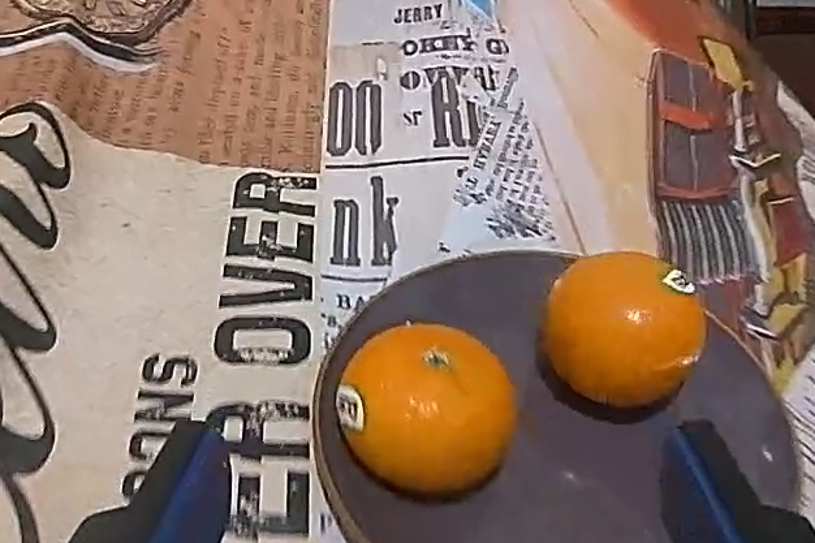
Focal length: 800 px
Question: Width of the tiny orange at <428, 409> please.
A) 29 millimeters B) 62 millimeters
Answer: B) 62 millimeters

